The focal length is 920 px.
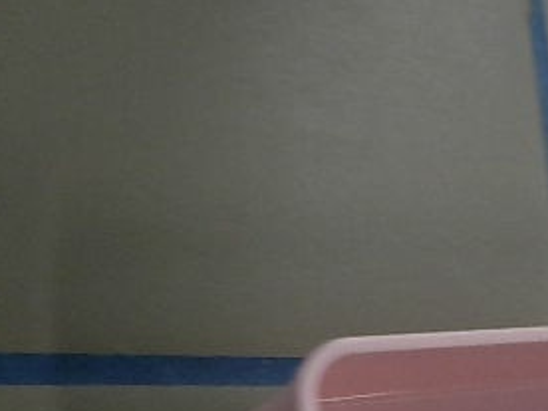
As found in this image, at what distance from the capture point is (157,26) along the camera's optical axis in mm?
352

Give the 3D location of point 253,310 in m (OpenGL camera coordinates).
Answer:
(-0.007, -0.037, -0.332)

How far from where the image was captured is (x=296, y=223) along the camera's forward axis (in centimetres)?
34.6

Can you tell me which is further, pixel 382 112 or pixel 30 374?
pixel 382 112

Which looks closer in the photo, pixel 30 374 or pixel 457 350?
pixel 457 350

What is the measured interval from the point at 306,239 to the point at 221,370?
5.7 cm

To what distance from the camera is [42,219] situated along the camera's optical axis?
1.057 feet

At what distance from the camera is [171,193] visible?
0.34 meters

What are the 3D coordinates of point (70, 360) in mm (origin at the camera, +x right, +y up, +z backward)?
(-65, -50, -311)

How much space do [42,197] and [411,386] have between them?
0.14 m

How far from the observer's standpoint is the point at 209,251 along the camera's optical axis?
334mm

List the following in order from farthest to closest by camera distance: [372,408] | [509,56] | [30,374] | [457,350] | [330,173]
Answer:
1. [509,56]
2. [330,173]
3. [372,408]
4. [30,374]
5. [457,350]

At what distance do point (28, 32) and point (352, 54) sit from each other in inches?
4.81

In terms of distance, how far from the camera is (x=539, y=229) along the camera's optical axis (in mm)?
373

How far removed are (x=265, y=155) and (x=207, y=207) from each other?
30 millimetres

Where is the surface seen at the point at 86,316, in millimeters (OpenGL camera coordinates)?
(-61, -37, -317)

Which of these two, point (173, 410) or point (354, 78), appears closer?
point (173, 410)

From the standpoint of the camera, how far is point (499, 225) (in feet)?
1.21

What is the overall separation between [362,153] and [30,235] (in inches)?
4.92

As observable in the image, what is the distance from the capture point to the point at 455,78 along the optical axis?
1.253ft

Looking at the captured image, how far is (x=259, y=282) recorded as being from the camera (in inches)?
13.21

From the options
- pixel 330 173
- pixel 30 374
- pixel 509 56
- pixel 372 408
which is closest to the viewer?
pixel 30 374

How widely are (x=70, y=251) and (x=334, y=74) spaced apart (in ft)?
0.40
